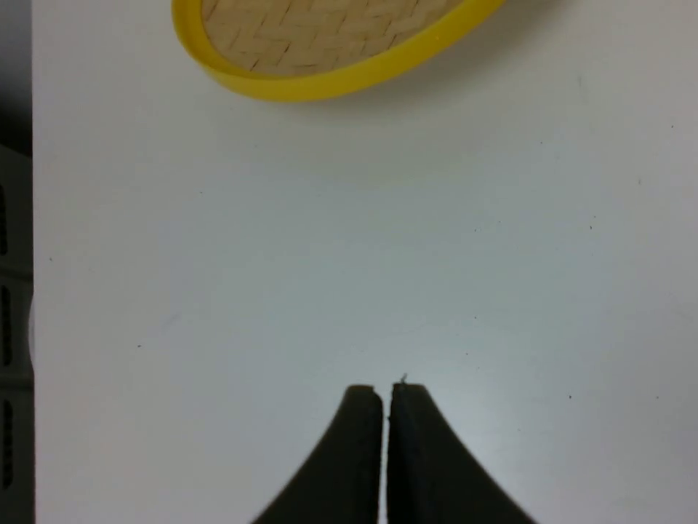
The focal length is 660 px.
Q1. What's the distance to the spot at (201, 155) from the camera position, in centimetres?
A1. 47.6 cm.

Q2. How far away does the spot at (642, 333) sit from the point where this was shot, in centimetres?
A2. 35.1 cm.

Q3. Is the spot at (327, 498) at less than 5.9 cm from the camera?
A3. No.

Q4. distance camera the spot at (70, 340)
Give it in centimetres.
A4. 48.3 cm.

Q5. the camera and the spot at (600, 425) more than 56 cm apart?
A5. No.

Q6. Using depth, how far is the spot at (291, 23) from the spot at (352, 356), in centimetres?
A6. 21.6 cm.

